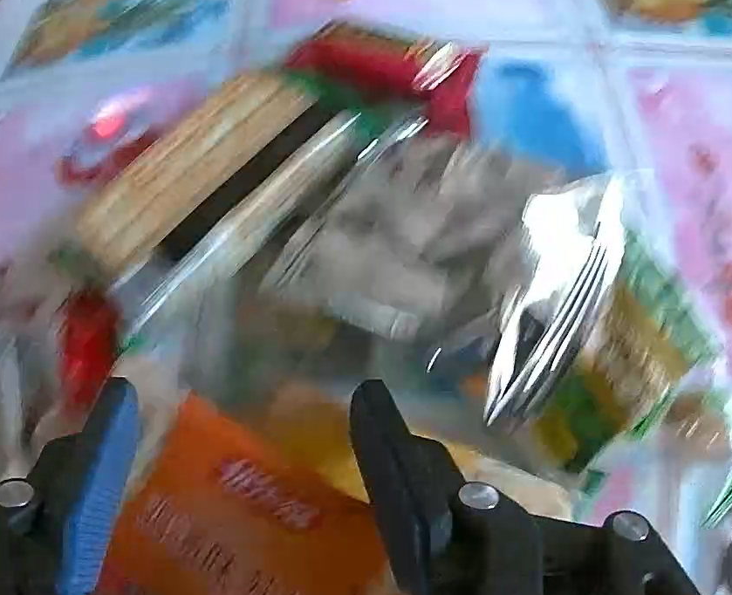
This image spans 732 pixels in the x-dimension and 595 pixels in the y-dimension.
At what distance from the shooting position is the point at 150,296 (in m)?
0.14

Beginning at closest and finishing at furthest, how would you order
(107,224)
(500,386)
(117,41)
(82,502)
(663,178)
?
(82,502), (500,386), (107,224), (663,178), (117,41)

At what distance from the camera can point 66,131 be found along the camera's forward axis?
0.20 metres

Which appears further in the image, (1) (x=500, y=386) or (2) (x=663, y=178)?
(2) (x=663, y=178)

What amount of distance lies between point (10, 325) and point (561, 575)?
186mm

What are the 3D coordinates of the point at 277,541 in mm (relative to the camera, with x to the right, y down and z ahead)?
(-16, 51, 102)

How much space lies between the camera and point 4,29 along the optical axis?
23.3cm

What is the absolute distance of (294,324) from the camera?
16.1 centimetres

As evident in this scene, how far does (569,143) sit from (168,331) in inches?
5.94

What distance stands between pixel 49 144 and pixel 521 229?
19.4cm

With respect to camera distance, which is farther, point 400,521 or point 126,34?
point 126,34

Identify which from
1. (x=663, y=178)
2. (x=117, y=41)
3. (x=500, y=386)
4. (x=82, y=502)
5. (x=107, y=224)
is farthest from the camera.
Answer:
(x=117, y=41)

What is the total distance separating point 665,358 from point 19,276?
22.0 centimetres

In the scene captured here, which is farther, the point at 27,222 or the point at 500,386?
the point at 27,222

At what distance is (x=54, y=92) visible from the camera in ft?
0.68

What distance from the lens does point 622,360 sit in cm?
12.6

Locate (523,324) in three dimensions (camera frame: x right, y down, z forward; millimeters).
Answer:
(38, 7, 125)

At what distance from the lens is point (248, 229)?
5.85 inches

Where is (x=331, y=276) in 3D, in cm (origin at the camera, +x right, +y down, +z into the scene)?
(-1.0, -0.6, 14.8)

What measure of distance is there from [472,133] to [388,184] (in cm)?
4.9

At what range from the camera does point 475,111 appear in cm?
18.6

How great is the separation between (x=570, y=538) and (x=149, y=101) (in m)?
0.21

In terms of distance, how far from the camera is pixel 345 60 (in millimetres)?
177
